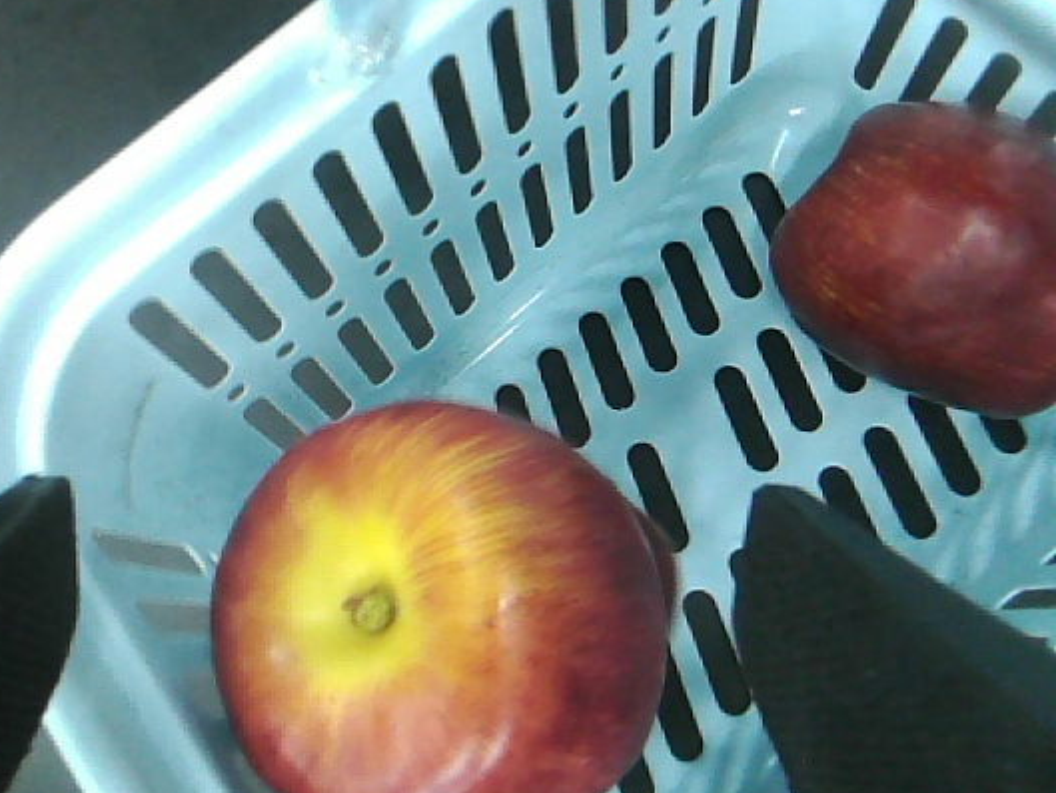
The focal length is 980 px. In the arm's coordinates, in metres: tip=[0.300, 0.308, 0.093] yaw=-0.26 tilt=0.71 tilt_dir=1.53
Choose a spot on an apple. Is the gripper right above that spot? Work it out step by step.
Apple: at (446, 598)
Where the gripper would land: (460, 568)
Gap right in the image ~ -0.002 m
Gap up in the image ~ -0.005 m
Image right, in the arm's axes = (cos(yaw), sin(yaw)) = (cos(-0.26), sin(-0.26)) = (0.966, -0.257)
Image up, in the arm's axes = (-sin(yaw), cos(yaw)) = (0.257, 0.966)
Move = gap right * image right + gap up * image up = -0.002 * (0.966, -0.257) + (-0.005) * (0.257, 0.966) = (-0.003, -0.004) m
New position = tip + move = (0.300, 0.308) + (-0.003, -0.004) = (0.297, 0.304) m
Length of the move = sqrt((-0.003)**2 + (-0.004)**2) = 0.005 m
Lined up (within 0.02 m)? 0.005 < 0.02, so yes
